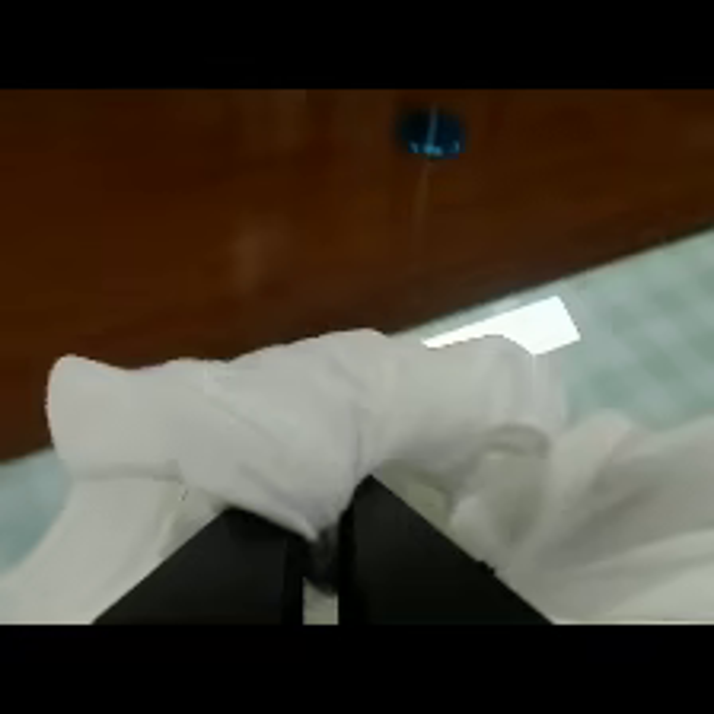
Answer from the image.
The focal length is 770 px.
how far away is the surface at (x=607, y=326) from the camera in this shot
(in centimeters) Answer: Around 89.5 centimeters.
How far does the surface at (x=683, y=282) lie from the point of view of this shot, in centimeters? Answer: Roughly 95.3 centimeters from the viewpoint.
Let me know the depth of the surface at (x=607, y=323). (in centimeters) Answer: Roughly 89.8 centimeters.
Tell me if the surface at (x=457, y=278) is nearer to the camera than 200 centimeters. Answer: Yes
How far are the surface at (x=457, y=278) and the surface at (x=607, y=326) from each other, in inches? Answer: Somewhere around 7.2 inches.
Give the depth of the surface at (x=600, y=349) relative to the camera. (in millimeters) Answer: The surface at (x=600, y=349) sits about 872 millimeters away.
